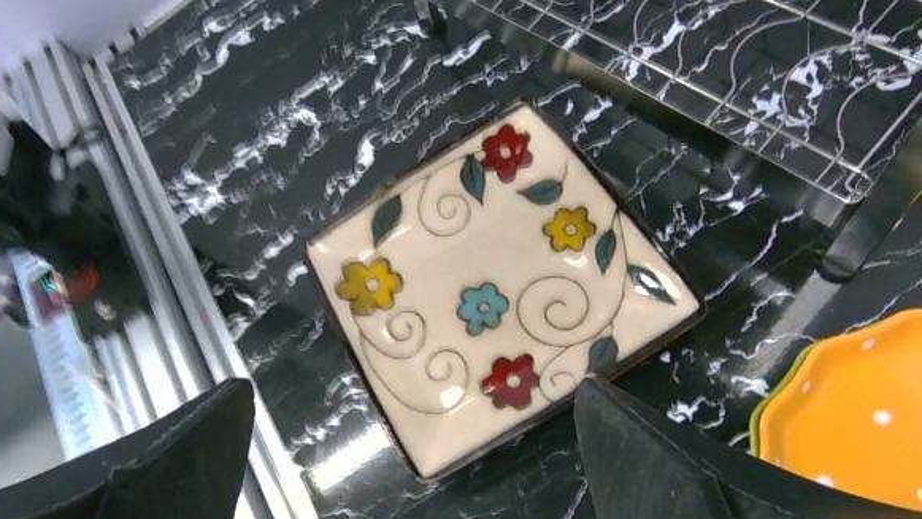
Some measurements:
Robot, how far are your fingertips from the square cream floral plate at pixel (494,281)? [centimetres]
28.8
